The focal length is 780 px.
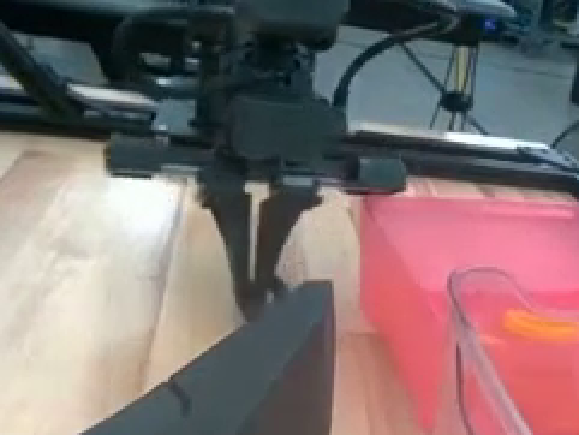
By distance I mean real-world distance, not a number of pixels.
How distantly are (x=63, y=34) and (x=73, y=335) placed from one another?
714 mm

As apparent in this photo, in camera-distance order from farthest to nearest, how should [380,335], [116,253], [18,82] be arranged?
[18,82] > [116,253] > [380,335]

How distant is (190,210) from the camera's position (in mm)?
625

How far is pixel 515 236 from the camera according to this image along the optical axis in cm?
55.5

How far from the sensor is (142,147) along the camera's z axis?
47.2 centimetres

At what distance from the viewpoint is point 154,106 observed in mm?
822

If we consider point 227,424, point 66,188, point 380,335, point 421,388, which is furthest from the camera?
point 66,188

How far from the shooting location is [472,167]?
784 millimetres

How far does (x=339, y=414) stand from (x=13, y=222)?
0.285 m

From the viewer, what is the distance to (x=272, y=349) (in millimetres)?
83

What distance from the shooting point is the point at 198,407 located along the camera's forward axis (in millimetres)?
71

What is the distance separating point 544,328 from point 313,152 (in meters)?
0.156

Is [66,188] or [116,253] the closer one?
[116,253]

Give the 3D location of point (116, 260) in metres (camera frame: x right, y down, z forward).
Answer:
(-0.110, 0.028, 0.537)

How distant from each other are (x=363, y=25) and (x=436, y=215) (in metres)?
0.580

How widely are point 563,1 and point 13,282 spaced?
5134 mm

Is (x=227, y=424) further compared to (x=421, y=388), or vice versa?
(x=421, y=388)

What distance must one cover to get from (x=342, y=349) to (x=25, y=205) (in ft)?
0.890

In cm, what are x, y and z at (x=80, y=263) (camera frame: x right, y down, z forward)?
(-13.1, 2.9, 52.7)

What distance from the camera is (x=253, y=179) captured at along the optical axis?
1.607ft

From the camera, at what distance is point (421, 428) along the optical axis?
40.4 cm

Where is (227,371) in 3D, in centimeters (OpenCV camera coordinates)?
(-0.6, 1.5, 7.8)

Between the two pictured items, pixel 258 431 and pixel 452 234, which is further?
pixel 452 234
